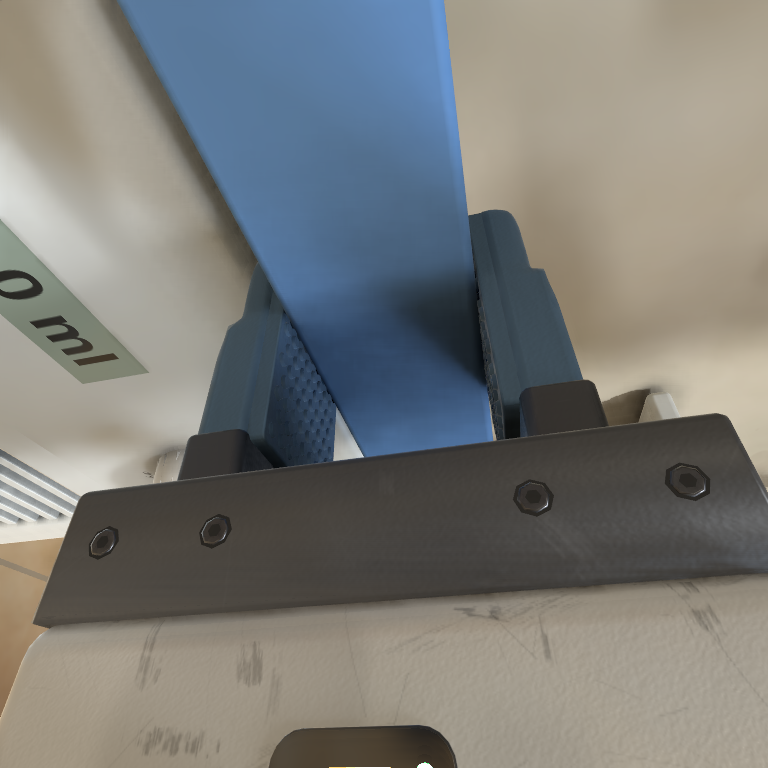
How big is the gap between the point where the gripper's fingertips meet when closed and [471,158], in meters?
0.328

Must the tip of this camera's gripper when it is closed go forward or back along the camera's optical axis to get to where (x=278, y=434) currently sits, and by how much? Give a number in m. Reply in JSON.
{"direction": "back", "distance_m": 0.036}

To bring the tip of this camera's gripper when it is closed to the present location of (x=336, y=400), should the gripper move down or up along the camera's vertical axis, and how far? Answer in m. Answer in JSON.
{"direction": "down", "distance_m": 0.028}

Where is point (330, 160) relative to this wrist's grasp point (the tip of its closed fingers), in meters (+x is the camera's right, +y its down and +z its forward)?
(-0.011, -0.011, -0.052)

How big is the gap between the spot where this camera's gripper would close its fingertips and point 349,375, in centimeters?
2.6

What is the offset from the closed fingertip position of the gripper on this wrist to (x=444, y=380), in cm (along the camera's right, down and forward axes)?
(1.2, 2.3, -0.7)

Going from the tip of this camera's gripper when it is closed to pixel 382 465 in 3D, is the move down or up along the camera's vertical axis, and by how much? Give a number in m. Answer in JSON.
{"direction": "down", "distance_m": 0.035}

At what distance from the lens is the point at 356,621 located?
0.188 ft

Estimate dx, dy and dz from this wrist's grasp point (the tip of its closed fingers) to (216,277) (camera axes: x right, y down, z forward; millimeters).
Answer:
(-52, -7, 16)

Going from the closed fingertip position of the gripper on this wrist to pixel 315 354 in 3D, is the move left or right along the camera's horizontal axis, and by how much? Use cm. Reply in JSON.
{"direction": "left", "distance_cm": 1.8}

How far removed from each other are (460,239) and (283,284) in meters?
0.035

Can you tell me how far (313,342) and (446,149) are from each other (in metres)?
0.050

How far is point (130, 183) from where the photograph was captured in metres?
0.122

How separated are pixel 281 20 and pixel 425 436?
104mm

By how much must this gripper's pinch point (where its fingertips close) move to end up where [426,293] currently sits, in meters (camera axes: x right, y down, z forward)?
(0.006, 0.006, -0.030)

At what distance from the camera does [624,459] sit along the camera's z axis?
0.203 ft

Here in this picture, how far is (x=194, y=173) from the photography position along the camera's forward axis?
12.1cm

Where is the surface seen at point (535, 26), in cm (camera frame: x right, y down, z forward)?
(10.2, -24.1, 33.4)

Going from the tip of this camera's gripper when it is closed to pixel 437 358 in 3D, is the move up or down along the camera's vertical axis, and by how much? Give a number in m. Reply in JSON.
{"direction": "down", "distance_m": 0.018}

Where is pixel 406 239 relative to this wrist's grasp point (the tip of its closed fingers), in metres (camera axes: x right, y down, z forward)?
(0.001, -0.002, -0.040)
